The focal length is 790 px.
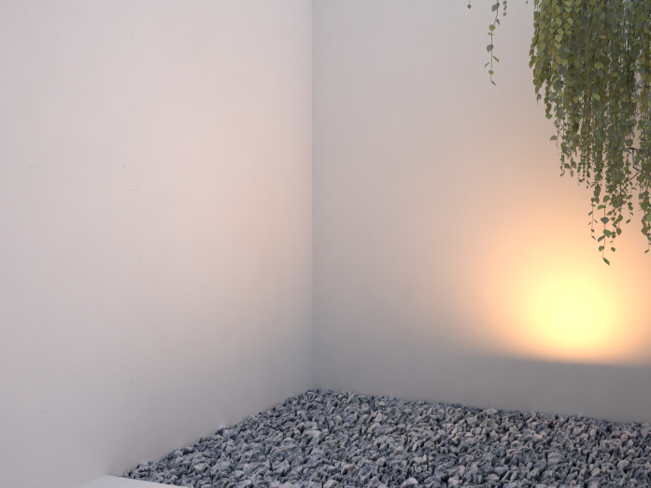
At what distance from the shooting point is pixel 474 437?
368cm

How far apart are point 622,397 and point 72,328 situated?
2.47 meters

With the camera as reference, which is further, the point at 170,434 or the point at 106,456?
the point at 170,434

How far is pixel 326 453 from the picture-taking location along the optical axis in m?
3.61

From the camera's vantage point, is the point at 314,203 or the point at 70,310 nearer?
the point at 70,310

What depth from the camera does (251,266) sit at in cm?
416

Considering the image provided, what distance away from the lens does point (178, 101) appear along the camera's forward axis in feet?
12.1

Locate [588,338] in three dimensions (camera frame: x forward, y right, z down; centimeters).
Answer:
(380, 132, 48)

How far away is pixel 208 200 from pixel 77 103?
78 centimetres

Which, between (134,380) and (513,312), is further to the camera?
(513,312)

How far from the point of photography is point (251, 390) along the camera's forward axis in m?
4.20

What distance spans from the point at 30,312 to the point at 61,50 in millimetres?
932

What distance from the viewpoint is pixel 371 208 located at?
4.40 metres

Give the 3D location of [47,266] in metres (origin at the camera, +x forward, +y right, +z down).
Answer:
(3.17, -0.95, 0.09)

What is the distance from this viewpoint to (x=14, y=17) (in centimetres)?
304

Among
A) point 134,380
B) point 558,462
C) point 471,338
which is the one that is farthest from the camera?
point 471,338

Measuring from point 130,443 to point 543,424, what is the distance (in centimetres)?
185

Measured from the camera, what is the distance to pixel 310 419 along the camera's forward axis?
13.6 ft

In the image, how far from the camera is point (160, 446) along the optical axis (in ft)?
12.1

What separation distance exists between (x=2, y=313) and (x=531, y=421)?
2335 millimetres

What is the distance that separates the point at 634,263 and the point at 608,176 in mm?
743

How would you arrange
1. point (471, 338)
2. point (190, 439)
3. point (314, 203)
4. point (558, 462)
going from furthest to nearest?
point (314, 203), point (471, 338), point (190, 439), point (558, 462)

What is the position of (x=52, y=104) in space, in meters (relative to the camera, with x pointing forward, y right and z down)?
(3.17, -0.93, -0.48)
